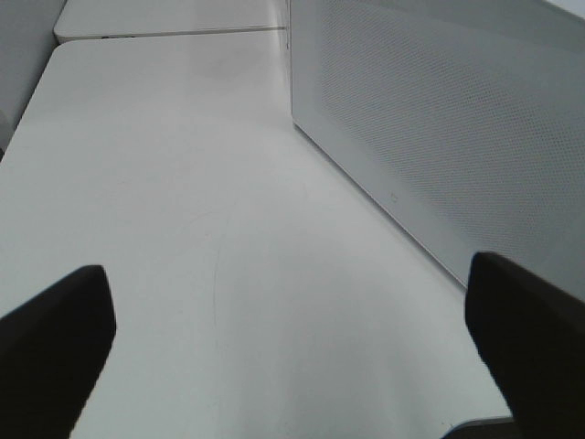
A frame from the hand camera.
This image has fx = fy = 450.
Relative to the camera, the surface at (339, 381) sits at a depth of 35.8 centimetres.
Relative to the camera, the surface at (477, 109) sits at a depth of 30.7 centimetres.
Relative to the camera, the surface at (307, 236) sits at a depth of 45.1 centimetres.
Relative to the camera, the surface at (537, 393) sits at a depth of 9.5 centimetres.
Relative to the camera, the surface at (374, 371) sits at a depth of 36.3 centimetres.
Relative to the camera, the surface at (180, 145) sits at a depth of 54.4 centimetres.
